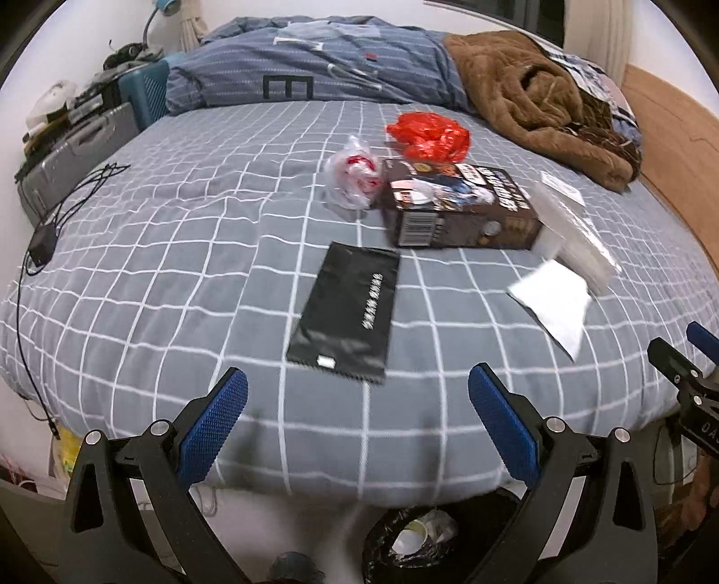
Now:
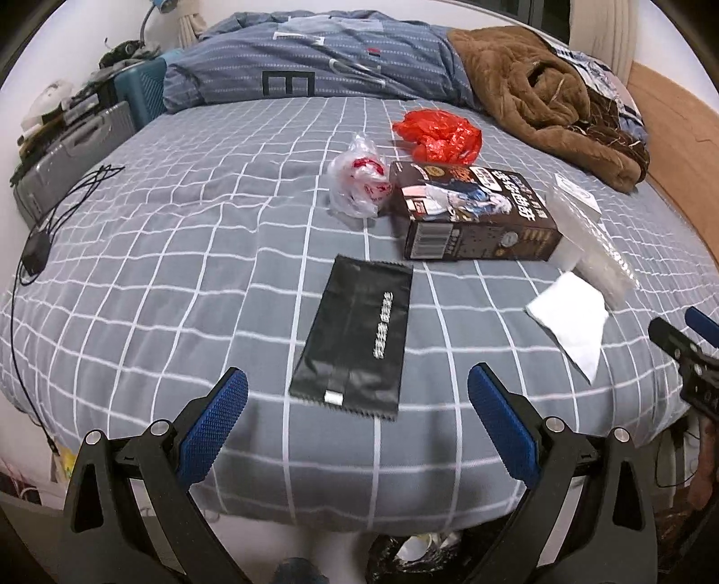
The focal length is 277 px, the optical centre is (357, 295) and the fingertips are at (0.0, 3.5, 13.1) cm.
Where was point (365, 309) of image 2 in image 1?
[356, 287]
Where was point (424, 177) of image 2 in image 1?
[412, 172]
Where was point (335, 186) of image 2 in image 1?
[330, 182]
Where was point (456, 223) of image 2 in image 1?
[440, 212]
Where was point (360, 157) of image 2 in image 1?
[353, 155]
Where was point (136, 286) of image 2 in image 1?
[145, 271]
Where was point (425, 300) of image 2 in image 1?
[412, 281]
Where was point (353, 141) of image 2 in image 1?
[348, 141]
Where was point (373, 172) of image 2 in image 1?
[365, 168]
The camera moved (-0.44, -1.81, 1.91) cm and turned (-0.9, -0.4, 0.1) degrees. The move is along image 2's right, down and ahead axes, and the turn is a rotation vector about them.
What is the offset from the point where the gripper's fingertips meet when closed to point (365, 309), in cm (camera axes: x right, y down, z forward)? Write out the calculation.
In image 1: (356, 287)
Lens distortion: small
Corrected for the turn = (356, 287) rotated by (0.9, 0.4, -0.1) degrees = (358, 283)
Parallax in y = 283 - 309 = -26 px
Pixels from centre = 283 - 295 = -12 px
Depth = (focal length * move down - pixels from centre * move ahead) / parallax = (277 * (-1.81) - (-12) * 1.91) / (-26) = (-501.37 - (-22.92)) / (-26) = -478.45 / (-26) = 18.4 cm
Right of the camera = (x - centre x) * depth / focal length = (365 - 357) * 18.4 / 277 = 0.5 cm
Down from the camera = (y - centre y) * depth / focal length = (309 - 295) * 18.4 / 277 = 0.9 cm
Offset = (right, down, depth) - fingertips = (0.5, 0.9, 18.4) - (0.0, 3.5, 13.1) = (0.5, -2.6, 5.3) cm
Would the fingertips close on that exact spot? no
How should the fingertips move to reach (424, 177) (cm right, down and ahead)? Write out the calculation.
In image 1: (412, 172)
Lens distortion: small
Corrected for the turn = (412, 172) rotated by (0.9, 0.4, -0.1) degrees = (414, 166)
Parallax in y = 166 - 177 = -11 px
Pixels from centre = 166 - 295 = -129 px
Depth = (focal length * move down - pixels from centre * move ahead) / parallax = (277 * (-1.81) - (-129) * 1.91) / (-11) = (-501.37 - (-246.39)) / (-11) = -254.98 / (-11) = 23.2 cm
Right of the camera ~ 6.1 cm
Down from the camera ~ -10.8 cm
Offset = (right, down, depth) - fingertips = (6.1, -10.8, 23.2) - (0.0, 3.5, 13.1) = (6.1, -14.3, 10.1) cm
Would the fingertips close on that exact spot? no
